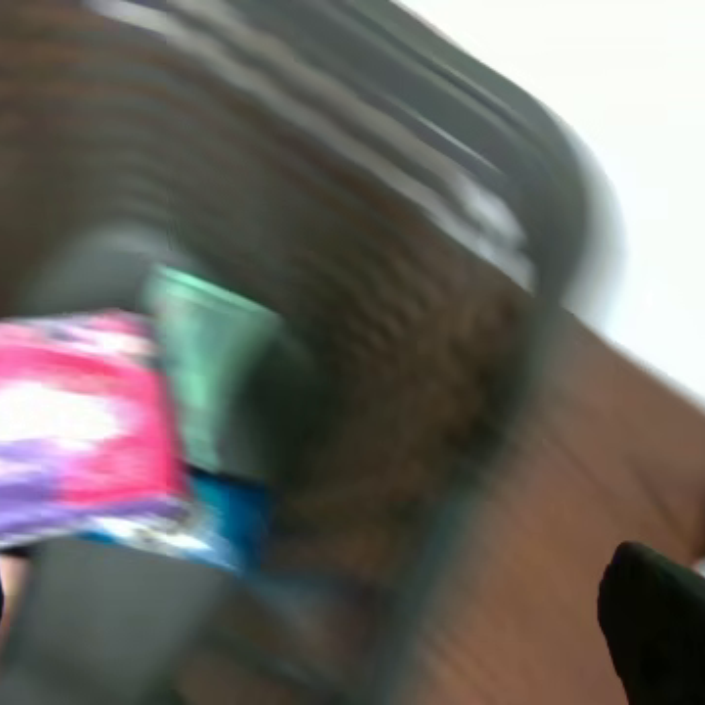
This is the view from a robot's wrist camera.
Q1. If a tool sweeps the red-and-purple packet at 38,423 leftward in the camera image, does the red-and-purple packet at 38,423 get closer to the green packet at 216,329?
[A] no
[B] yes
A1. A

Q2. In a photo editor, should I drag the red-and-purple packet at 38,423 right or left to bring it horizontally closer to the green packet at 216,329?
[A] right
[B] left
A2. A

